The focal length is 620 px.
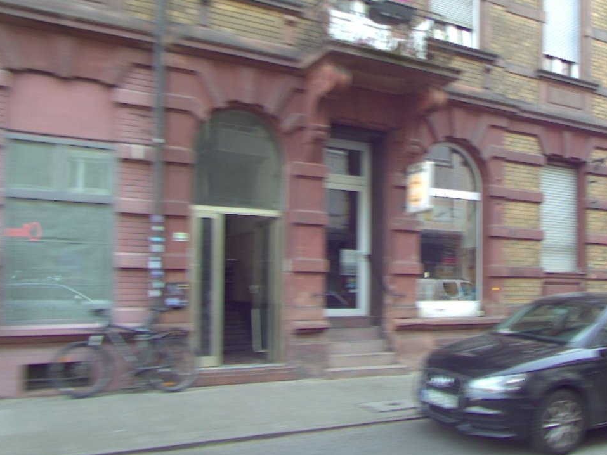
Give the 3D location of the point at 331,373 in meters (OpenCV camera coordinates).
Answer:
(0.42, 2.06, 9.07)

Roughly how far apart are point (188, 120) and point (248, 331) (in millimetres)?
4162

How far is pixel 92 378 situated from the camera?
8.00 meters

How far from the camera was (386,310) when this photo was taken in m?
10.1

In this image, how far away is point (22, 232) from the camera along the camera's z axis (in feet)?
26.3

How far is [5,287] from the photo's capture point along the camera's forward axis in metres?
7.90

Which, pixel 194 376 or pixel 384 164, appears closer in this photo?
pixel 194 376

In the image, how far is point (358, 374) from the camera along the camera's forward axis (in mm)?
9214

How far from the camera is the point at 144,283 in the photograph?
28.1 feet

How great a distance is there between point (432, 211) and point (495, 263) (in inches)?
59.4

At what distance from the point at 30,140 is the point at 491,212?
735cm

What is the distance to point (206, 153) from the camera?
1419cm

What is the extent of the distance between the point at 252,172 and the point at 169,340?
13.5 ft

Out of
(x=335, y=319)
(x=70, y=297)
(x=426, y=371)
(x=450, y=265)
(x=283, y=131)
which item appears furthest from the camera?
(x=450, y=265)

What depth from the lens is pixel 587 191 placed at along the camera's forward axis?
12.3 metres

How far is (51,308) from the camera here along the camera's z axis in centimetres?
811

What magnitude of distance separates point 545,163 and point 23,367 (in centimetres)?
973

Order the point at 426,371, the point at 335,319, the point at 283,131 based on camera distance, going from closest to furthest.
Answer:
1. the point at 426,371
2. the point at 283,131
3. the point at 335,319

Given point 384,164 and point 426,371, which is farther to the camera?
point 384,164

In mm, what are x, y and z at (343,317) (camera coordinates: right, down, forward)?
(680, 1445, 10328)

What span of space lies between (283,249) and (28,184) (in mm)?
3457

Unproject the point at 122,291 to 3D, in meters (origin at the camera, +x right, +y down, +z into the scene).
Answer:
(-2.33, 0.81, 8.38)

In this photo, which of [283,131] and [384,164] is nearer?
[283,131]
